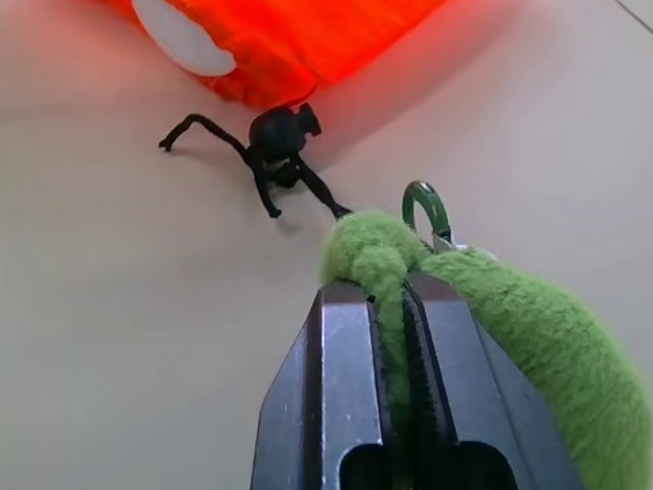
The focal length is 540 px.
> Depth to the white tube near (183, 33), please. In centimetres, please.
I'd say 17.0 centimetres.
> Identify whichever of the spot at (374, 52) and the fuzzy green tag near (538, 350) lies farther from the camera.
The farther one is the spot at (374, 52).
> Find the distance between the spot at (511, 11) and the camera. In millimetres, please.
249 millimetres, roughly.
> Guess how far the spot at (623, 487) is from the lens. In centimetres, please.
Looks like 8.7 centimetres.
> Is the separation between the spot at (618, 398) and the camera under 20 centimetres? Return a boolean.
True
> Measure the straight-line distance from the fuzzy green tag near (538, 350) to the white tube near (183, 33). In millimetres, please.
Estimated: 142 millimetres.
